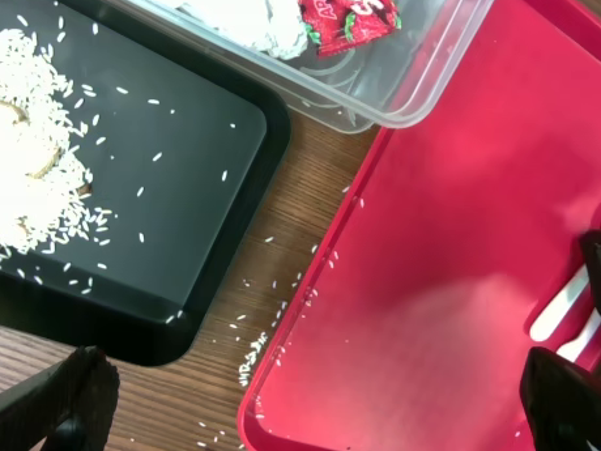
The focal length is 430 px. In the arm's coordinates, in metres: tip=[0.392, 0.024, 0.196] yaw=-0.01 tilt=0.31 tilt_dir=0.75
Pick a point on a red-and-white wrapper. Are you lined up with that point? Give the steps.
Red-and-white wrapper: pixel (345, 9)
Spot straight below the gripper: (251, 202)
Gap right in the picture ≈ 0.050 m
Gap up in the picture ≈ 0.112 m
Picture right, in the arm's axes = (cos(yaw), sin(yaw)) = (cos(-0.01), sin(-0.01)) = (1.000, -0.010)
Picture up, in the arm's axes = (-sin(yaw), cos(yaw)) = (0.010, 1.000)
Move = gap right * picture right + gap up * picture up = 0.050 * (1.000, -0.010) + 0.112 * (0.010, 1.000) = (0.051, 0.112) m
Target = tip + move = (0.392, 0.024) + (0.051, 0.112) = (0.443, 0.136) m
Length of the move = sqrt(0.051^2 + 0.112^2) = 0.123 m
Lined up (within 0.02 m)? 0.123 >= 0.02, so no
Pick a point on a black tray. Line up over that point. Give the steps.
Black tray: pixel (190, 153)
Spot straight below the gripper: (251, 202)
Gap right in the picture ≈ -0.037 m
Gap up in the picture ≈ 0.032 m
Picture right, in the arm's axes = (cos(yaw), sin(yaw)) = (cos(-0.01), sin(-0.01)) = (1.000, -0.010)
Picture up, in the arm's axes = (-sin(yaw), cos(yaw)) = (0.010, 1.000)
Move = gap right * picture right + gap up * picture up = -0.037 * (1.000, -0.010) + 0.032 * (0.010, 1.000) = (-0.037, 0.032) m
Target = tip + move = (0.392, 0.024) + (-0.037, 0.032) = (0.355, 0.056) m
Length of the move = sqrt((-0.037)^2 + 0.032^2) = 0.049 m
Lined up before the move (within 0.02 m)? 0.049 >= 0.02, so no
